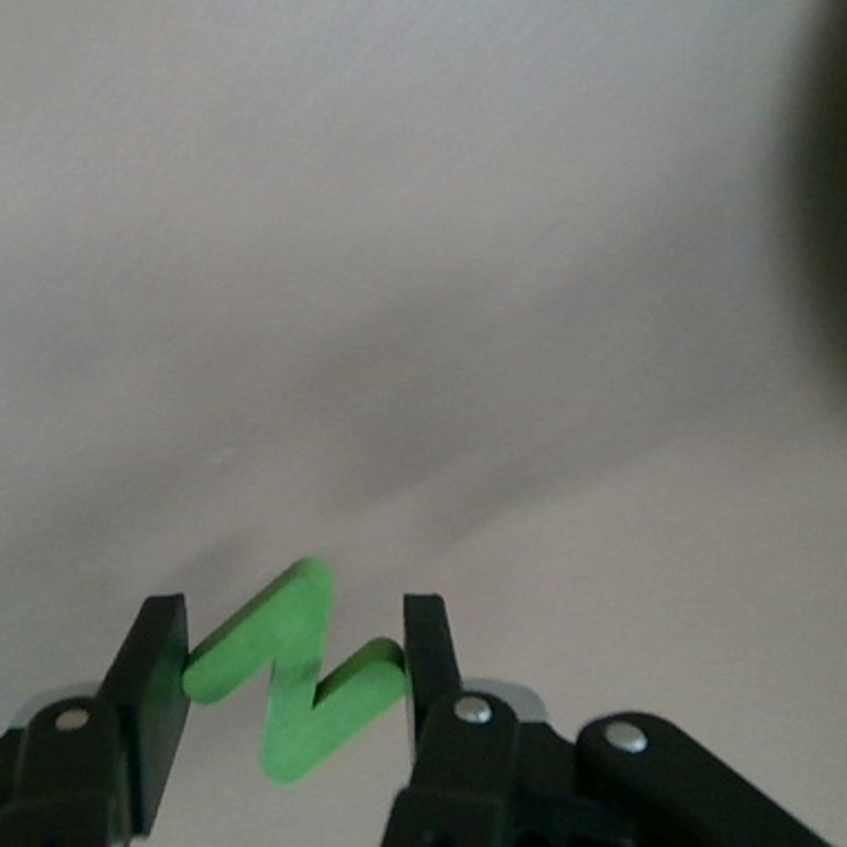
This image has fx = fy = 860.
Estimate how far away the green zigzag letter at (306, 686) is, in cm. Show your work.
Actual size ≈ 3.0 cm
Opposite edges: (239, 609), (350, 737)
Apparent size = √((350 - 239)² + (737 - 609)²) = 169 px
Distance from the camera = focal length × actual size / apparent size = 860 × 3.0 / 169 = 15.3 cm
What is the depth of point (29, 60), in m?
0.181
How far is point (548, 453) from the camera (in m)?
0.206
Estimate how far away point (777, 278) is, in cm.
19.9
